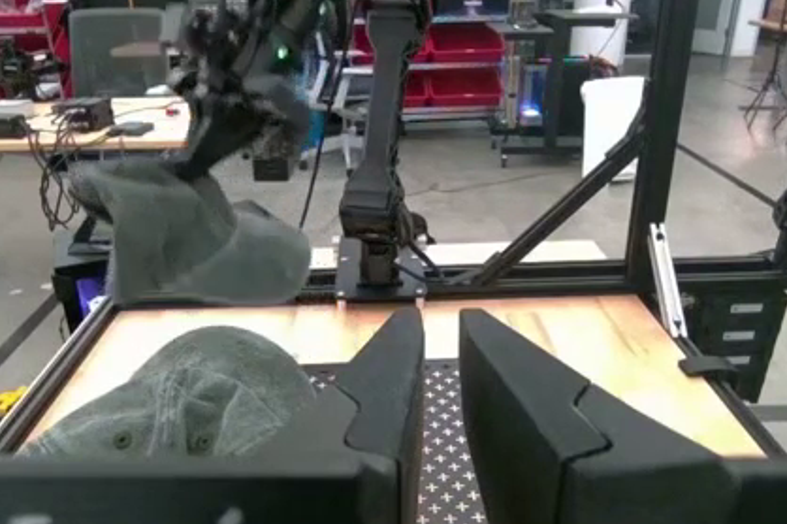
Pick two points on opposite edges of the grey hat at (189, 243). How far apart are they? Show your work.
True size ≈ 10.4 cm
Edge pixels: (189, 298), (191, 183)
Size in pixels = √((191 − 189)² + (298 − 183)²) = 115 px
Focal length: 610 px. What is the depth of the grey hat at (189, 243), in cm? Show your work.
Depth = focal length × true size ÷ size in pixels = 610 × 10.4 ÷ 115 = 55.2 cm
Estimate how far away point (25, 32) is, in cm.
363.0
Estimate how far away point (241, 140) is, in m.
0.53
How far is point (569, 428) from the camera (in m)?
0.06
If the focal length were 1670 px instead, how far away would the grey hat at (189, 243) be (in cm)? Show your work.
Depth = focal length × true size ÷ size in pixels = 1670 × 10.4 ÷ 115 = 151.0 cm
